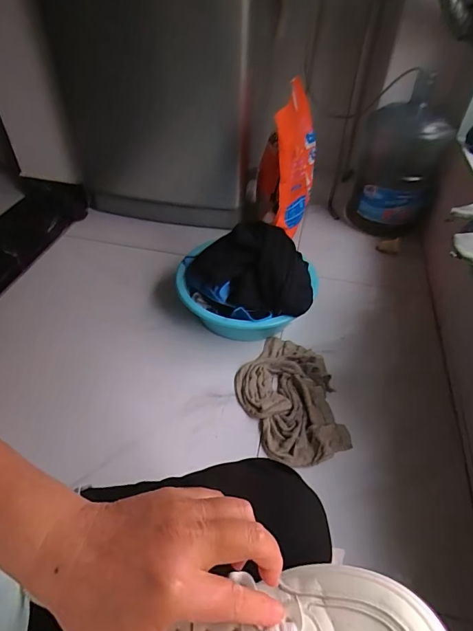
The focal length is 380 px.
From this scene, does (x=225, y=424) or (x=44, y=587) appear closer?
(x=44, y=587)

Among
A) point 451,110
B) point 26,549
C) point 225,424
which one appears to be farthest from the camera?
point 451,110

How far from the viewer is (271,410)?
0.82 meters

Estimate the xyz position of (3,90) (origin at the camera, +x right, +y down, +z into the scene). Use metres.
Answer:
(-0.710, -0.687, 1.168)

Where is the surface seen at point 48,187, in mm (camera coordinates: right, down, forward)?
(-650, -441, 1324)

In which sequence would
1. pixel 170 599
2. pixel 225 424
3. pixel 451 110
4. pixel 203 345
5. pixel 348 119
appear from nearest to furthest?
pixel 170 599 → pixel 225 424 → pixel 203 345 → pixel 451 110 → pixel 348 119

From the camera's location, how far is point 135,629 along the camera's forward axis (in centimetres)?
19.3

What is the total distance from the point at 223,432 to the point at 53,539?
2.008ft

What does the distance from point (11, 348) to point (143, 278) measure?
15.55 inches

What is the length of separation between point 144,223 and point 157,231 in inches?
2.47

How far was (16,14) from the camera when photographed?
3.353 feet

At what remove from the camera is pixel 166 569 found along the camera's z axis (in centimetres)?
20.3

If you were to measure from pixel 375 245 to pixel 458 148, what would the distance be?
35.7 centimetres

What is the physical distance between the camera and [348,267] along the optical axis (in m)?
1.31

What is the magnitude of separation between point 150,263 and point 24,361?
44.6cm

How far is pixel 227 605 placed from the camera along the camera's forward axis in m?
0.21

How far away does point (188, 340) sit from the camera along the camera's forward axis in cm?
99.9

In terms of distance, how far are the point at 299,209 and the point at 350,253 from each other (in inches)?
9.20

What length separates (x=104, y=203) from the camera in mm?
1348

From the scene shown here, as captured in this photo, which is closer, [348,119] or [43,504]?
[43,504]

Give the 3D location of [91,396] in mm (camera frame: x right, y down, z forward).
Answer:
(-335, 189, 887)

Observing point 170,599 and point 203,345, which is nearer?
point 170,599

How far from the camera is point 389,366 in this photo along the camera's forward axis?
1022 millimetres
